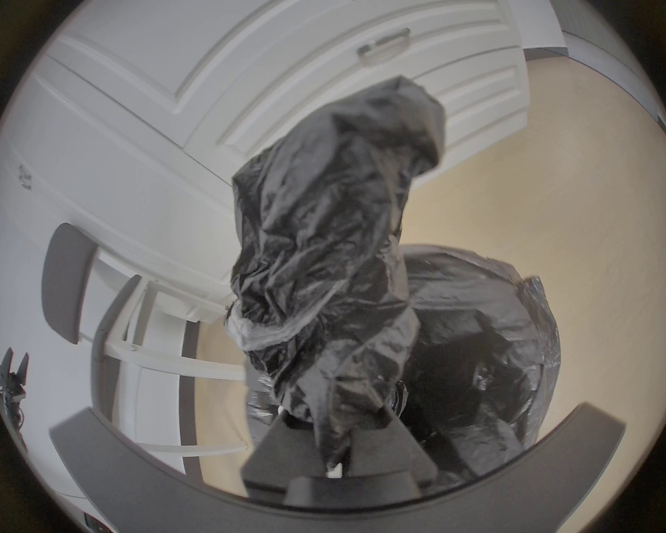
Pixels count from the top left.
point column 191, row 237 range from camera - 0.408m
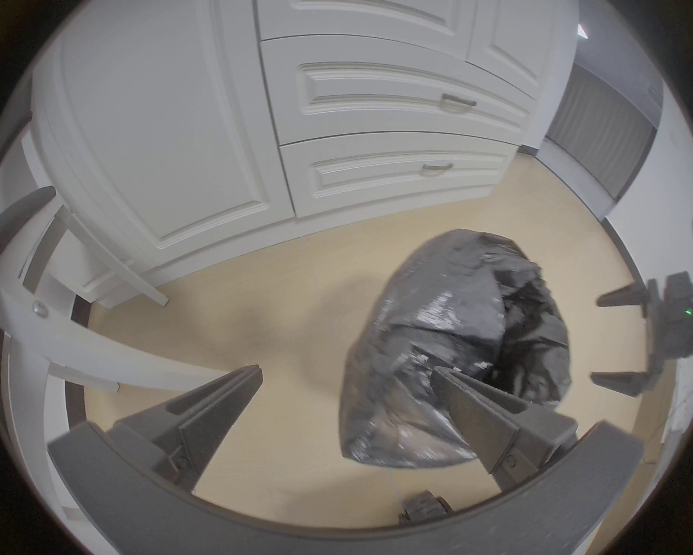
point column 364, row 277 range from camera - 0.457m
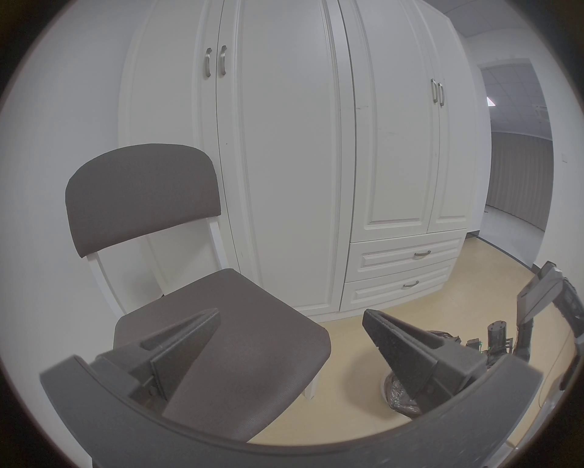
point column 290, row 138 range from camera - 0.399m
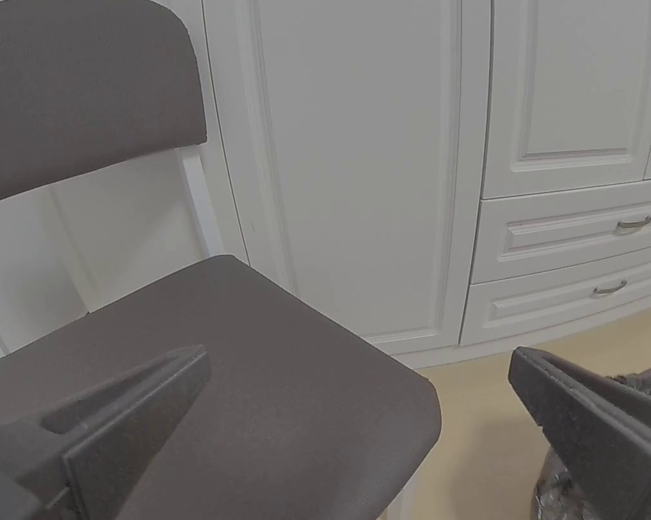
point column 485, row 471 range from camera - 0.554m
